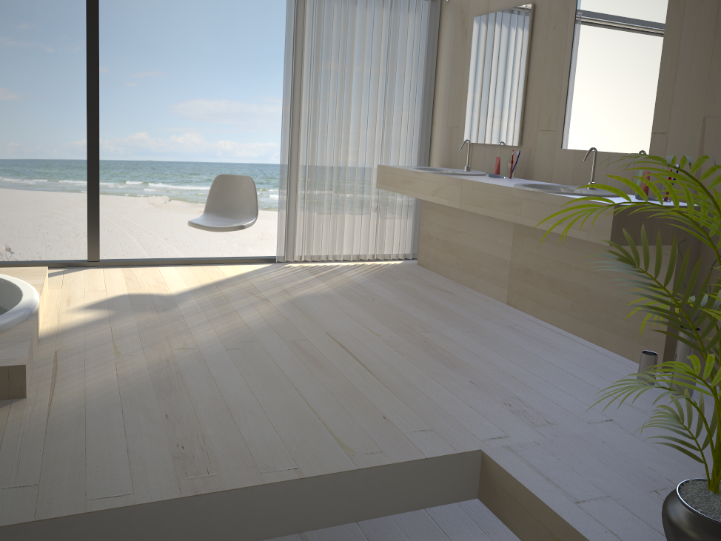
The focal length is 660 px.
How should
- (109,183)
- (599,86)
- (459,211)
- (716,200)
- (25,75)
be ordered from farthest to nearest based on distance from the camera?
1. (109,183)
2. (25,75)
3. (459,211)
4. (599,86)
5. (716,200)

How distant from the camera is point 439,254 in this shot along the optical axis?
4846 millimetres

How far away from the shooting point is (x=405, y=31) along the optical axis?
188 inches

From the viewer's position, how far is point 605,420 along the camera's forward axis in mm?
2467

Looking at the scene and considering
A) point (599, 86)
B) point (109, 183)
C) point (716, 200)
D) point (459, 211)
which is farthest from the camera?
point (109, 183)

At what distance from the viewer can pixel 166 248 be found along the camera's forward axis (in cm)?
1462

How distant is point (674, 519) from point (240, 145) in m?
13.8

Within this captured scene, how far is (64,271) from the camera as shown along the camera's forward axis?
14.0ft

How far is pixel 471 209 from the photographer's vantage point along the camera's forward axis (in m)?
3.69

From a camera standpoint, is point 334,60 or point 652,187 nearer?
point 652,187

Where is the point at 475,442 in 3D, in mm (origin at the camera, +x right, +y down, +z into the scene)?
(388, 577, 2236)

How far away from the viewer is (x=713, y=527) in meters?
1.47

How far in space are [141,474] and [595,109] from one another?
113 inches

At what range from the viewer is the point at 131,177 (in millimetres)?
14067

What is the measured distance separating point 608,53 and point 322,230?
2.33 m

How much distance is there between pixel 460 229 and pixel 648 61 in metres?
1.74

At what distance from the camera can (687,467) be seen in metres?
2.15

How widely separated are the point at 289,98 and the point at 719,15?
272 cm

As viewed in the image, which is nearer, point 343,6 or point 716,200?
point 716,200

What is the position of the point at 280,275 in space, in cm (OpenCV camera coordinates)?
(-55, 3, 451)

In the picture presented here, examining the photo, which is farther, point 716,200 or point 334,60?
point 334,60

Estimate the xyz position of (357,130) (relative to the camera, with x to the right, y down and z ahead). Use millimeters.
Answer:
(-19, -1037, 4807)

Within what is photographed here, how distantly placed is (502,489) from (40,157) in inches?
531
